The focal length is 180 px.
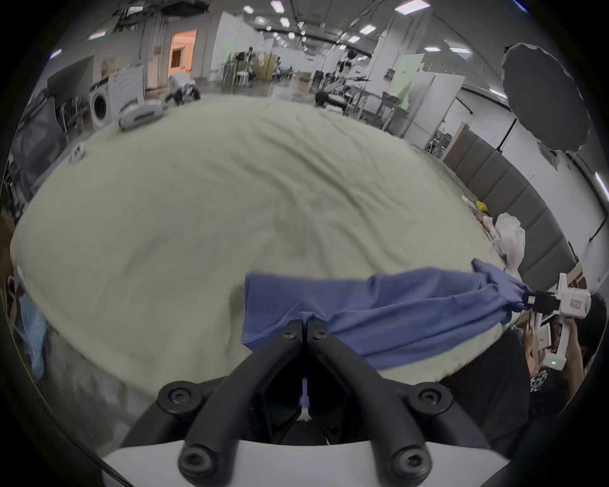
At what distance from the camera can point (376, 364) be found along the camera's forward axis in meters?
0.148

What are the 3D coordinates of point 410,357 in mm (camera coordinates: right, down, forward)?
(122, 131, 157)

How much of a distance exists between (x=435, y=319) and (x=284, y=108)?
33.83 inches

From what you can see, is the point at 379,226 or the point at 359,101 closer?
the point at 379,226

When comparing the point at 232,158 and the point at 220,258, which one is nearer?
the point at 220,258

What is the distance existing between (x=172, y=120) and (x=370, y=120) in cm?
473.4

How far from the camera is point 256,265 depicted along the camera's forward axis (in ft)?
0.600

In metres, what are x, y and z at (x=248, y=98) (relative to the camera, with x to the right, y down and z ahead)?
(-0.277, -0.717, 0.670)

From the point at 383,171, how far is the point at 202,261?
476 mm

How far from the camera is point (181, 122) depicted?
0.374 meters

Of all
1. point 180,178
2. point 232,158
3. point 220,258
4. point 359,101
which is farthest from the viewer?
point 359,101

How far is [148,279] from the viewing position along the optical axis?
13.7 cm

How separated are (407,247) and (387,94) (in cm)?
400.2

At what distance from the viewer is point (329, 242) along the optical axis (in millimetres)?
229

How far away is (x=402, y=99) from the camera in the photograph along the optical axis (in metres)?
2.445

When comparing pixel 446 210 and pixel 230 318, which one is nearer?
pixel 230 318

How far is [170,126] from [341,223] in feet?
1.776

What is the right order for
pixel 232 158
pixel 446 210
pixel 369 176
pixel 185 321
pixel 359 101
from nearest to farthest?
1. pixel 185 321
2. pixel 232 158
3. pixel 369 176
4. pixel 446 210
5. pixel 359 101

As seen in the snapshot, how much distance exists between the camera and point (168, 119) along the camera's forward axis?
1.260ft

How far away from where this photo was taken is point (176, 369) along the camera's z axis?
10.1cm

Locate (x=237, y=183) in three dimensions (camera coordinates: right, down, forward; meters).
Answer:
(-0.102, -0.091, 0.252)

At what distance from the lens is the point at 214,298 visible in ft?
0.494

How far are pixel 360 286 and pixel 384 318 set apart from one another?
1.69 inches
